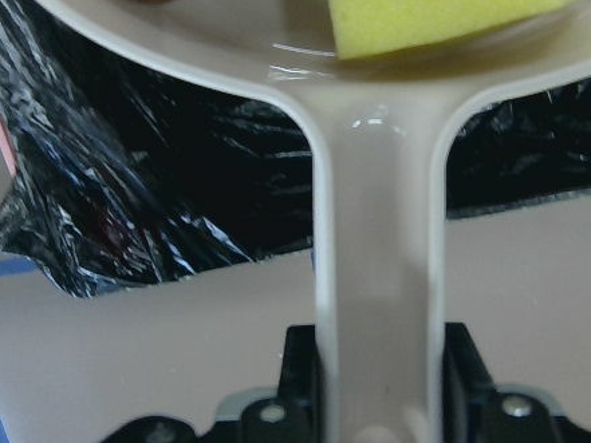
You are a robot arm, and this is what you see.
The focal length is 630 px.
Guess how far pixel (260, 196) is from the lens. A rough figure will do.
28 cm.
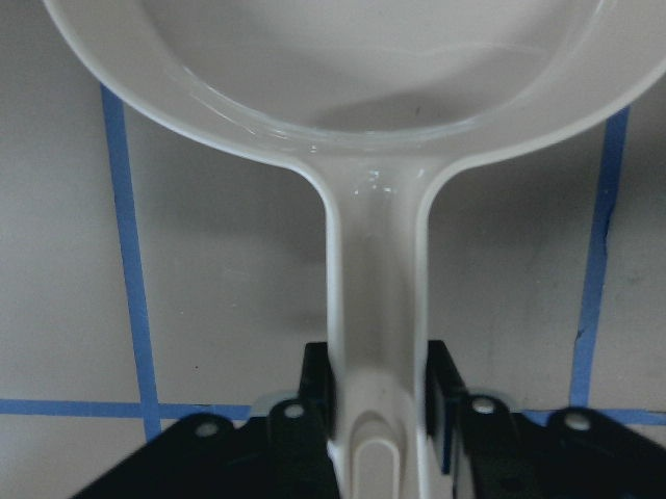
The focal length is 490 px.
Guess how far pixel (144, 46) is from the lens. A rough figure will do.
18 cm.
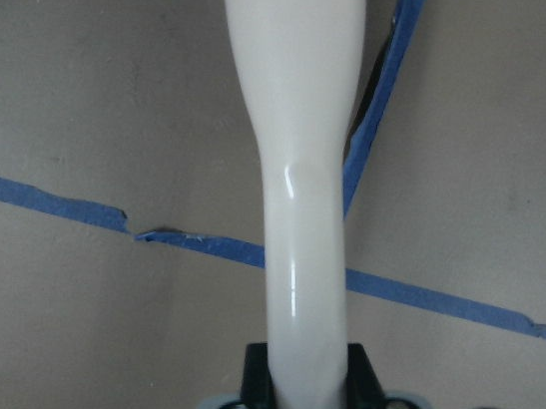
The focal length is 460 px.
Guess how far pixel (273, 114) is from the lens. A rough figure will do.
13 cm.
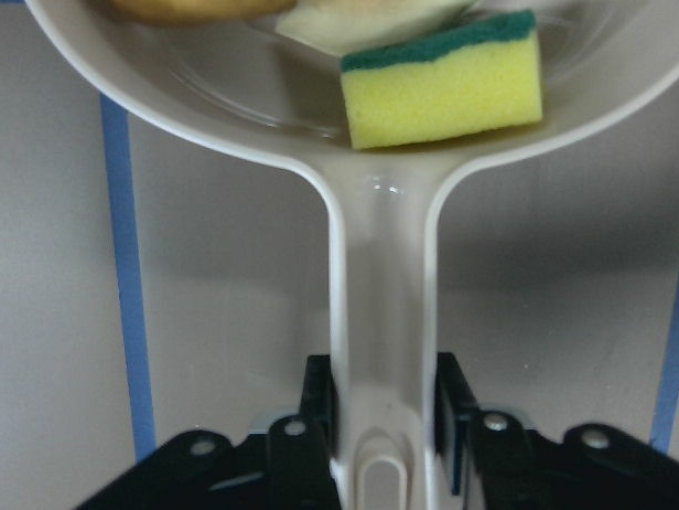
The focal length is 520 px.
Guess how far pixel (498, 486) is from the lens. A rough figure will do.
8 cm.
